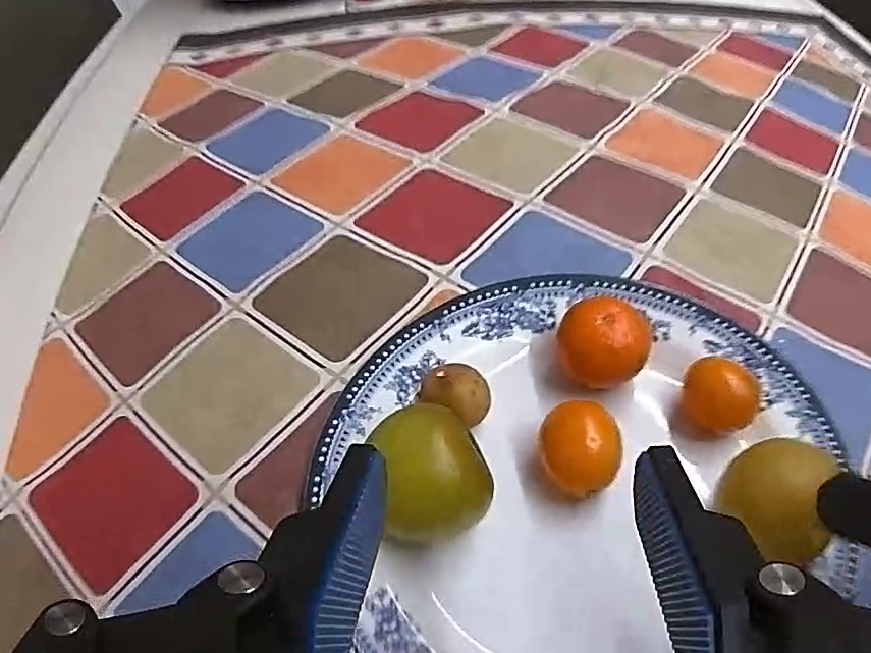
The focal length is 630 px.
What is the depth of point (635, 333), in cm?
25.5
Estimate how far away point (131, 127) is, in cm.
41.7
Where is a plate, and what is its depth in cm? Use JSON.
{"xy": [520, 642], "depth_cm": 19.4}
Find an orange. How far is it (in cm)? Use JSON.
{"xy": [605, 338], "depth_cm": 25.1}
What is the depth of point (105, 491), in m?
0.222
